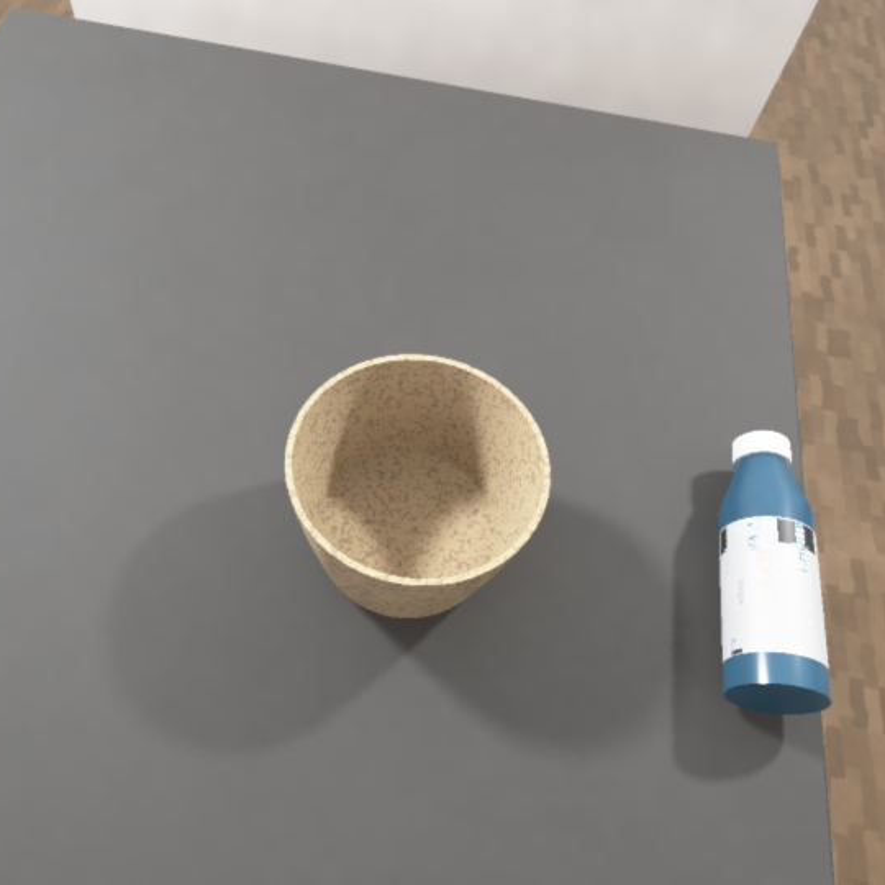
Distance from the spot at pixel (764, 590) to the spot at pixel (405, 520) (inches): 7 in
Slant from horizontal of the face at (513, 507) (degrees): 80 degrees
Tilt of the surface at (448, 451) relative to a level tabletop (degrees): 78 degrees
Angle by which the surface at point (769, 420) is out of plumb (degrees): 90 degrees
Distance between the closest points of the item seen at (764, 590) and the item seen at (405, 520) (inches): 4 in
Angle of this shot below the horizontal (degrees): 58 degrees
